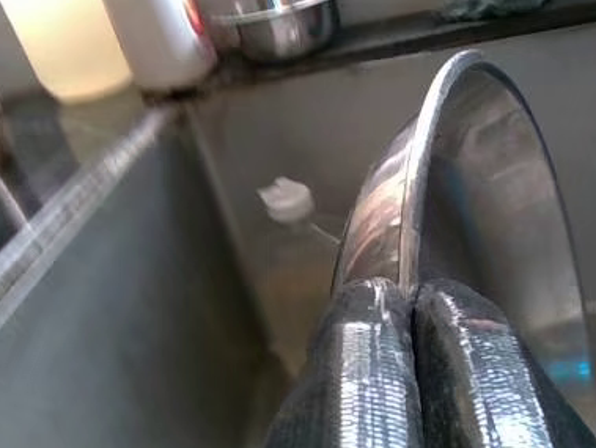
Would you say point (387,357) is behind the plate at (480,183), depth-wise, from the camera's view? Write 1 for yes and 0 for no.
0
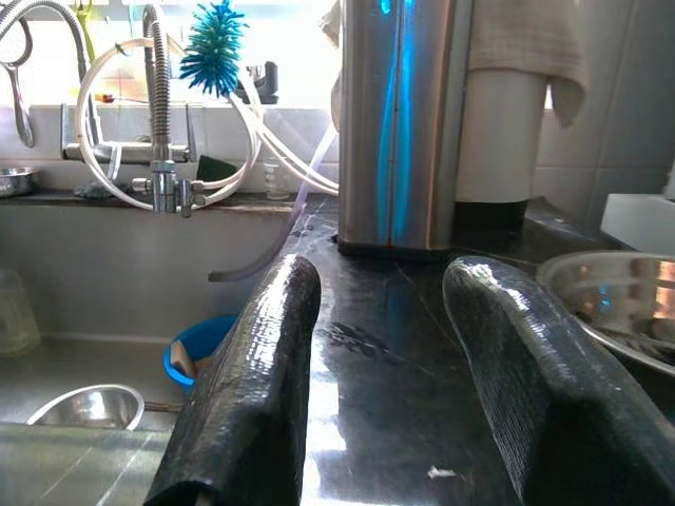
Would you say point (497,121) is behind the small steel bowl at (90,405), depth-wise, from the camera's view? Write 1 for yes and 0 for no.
0
